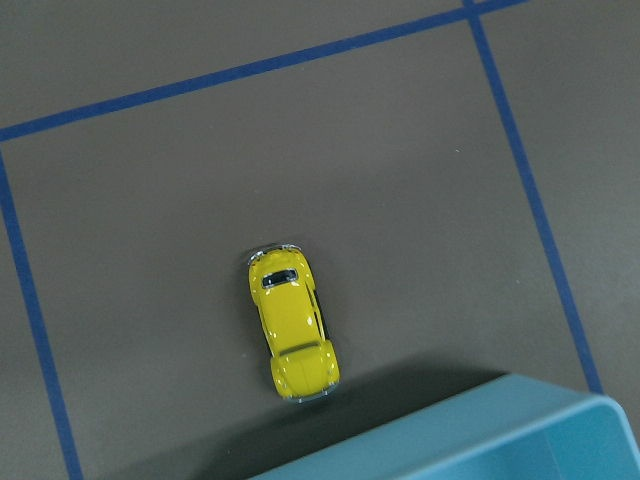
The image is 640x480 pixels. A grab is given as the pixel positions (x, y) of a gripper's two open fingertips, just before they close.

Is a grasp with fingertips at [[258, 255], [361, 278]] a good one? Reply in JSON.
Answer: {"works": false, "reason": "slips"}

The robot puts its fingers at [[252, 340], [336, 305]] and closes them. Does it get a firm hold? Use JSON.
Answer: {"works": true}

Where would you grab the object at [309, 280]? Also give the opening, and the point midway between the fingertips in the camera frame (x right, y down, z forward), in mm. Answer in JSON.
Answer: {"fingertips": [[250, 334], [337, 309]], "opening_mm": 65, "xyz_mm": [-19, 60, 331]}

